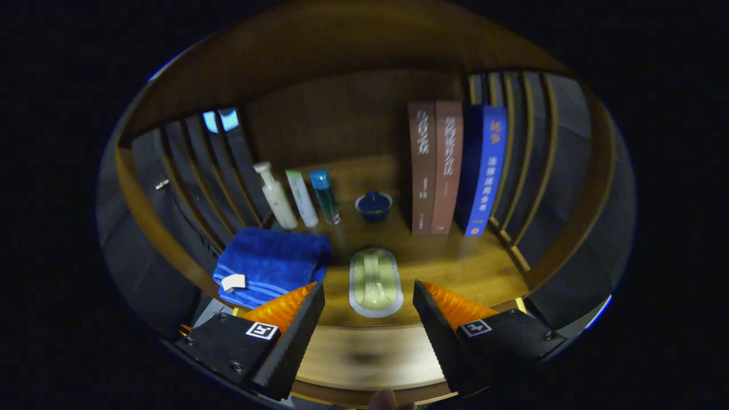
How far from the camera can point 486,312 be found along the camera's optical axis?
0.076 meters

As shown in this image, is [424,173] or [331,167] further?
[331,167]

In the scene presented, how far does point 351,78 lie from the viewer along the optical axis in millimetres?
284

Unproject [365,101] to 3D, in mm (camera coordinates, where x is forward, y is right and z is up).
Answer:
(320, -6, 263)

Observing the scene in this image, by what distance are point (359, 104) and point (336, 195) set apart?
0.266m

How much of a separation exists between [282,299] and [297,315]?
0.025m

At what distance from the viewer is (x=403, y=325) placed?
208 mm

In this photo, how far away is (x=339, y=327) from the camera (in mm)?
216

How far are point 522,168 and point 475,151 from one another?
0.085 metres

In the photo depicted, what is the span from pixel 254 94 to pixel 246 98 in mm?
34

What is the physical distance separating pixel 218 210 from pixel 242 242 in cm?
9.1

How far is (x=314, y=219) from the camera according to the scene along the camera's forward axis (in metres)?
0.412

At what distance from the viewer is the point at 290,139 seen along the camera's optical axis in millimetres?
372

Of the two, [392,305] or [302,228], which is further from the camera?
[302,228]

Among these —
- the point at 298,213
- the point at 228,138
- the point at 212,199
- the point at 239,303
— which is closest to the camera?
the point at 239,303

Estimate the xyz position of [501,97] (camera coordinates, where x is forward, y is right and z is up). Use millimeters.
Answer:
(190, 224, 222)

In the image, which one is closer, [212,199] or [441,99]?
[212,199]

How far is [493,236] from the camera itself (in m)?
0.311

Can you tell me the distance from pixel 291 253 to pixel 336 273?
8.6cm

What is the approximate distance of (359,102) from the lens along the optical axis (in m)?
0.322

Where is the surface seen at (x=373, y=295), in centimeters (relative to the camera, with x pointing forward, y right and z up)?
(21.1, 0.6, -11.9)

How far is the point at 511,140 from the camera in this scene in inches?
8.44

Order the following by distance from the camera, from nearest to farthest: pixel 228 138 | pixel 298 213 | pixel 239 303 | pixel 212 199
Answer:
1. pixel 239 303
2. pixel 212 199
3. pixel 228 138
4. pixel 298 213
